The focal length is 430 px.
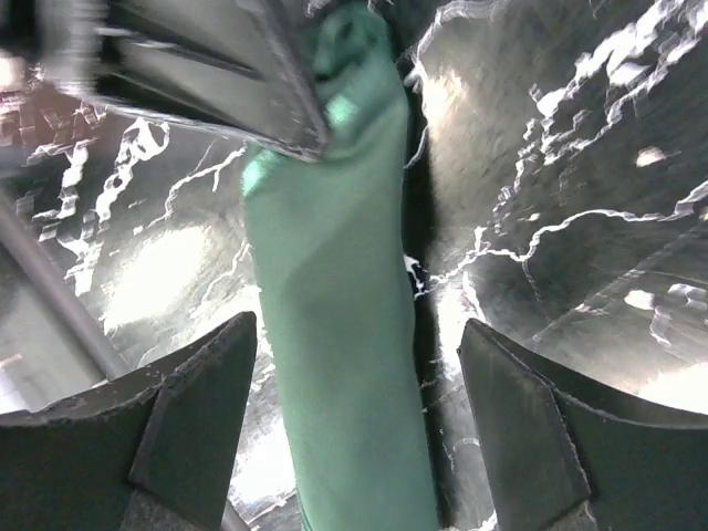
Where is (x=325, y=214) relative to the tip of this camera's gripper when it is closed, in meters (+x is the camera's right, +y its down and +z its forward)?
(-0.011, -0.041, 0.018)

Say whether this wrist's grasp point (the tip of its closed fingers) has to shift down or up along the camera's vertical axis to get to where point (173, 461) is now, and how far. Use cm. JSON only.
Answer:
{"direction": "down", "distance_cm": 1.9}

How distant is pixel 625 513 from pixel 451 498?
162 mm

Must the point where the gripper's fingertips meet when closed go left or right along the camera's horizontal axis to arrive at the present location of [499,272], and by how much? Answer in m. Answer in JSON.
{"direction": "right", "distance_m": 0.058}

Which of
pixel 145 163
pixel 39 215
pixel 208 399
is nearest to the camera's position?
pixel 208 399

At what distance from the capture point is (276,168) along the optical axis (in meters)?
0.169

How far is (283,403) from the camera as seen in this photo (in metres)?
0.181

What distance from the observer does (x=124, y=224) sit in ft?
0.862

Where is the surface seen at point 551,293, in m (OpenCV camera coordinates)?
(0.074, 0.009, 0.166)

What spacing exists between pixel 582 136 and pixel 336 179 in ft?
0.292

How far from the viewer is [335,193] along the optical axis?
0.544 ft

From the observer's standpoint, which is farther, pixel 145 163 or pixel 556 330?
pixel 145 163

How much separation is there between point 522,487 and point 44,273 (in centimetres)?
34.6

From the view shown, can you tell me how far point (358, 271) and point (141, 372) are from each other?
3.58 inches

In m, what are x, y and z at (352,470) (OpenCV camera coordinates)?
(-0.003, 0.084, 0.180)

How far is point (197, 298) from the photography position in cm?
24.9

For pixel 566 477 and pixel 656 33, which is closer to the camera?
pixel 566 477

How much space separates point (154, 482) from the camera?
78 millimetres

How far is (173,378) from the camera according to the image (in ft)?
0.298

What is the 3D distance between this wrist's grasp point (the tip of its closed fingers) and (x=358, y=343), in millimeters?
26

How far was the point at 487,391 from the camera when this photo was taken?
11.8 centimetres

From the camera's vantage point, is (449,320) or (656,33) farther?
(449,320)

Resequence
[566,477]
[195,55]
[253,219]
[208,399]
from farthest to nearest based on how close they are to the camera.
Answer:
[253,219] → [195,55] → [208,399] → [566,477]

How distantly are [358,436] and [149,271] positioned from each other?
0.547 ft

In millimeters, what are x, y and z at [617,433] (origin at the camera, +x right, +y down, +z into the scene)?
(35, 22, 58)

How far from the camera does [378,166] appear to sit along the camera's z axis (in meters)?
0.166

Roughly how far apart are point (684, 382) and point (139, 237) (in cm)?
27.6
